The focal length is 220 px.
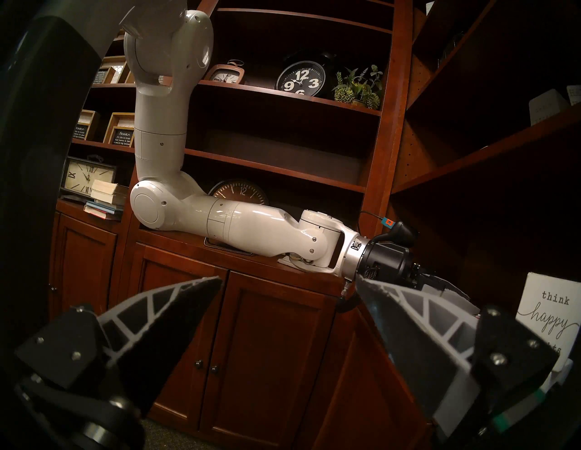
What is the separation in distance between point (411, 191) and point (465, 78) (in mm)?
280

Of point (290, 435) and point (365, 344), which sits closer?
point (365, 344)

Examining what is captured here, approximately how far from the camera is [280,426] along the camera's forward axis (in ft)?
2.111

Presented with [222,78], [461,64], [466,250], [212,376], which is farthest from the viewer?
[222,78]

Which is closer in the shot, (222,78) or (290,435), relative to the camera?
(290,435)

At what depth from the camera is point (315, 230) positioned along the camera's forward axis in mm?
363

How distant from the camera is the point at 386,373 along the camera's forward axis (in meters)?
0.321

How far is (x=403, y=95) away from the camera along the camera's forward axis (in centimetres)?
61.2

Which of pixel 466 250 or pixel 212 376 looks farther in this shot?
pixel 212 376

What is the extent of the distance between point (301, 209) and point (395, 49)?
659 millimetres

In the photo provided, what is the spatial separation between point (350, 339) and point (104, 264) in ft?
2.861

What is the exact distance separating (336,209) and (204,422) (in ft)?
3.133

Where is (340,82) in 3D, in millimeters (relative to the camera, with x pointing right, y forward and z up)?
(202, 785, 524)

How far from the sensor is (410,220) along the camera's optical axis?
0.612 m

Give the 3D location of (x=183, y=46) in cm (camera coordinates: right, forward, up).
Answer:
(-15.4, 28.2, 25.7)

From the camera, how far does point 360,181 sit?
83.4cm

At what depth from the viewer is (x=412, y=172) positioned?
61.7 cm

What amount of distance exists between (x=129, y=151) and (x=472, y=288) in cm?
126.3

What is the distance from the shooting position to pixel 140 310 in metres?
0.070

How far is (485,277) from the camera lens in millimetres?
495

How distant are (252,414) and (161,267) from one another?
1.925 feet

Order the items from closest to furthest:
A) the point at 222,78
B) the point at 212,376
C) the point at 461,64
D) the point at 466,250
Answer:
the point at 461,64, the point at 466,250, the point at 212,376, the point at 222,78

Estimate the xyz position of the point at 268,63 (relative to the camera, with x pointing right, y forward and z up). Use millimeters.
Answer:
(-91, 988, 755)
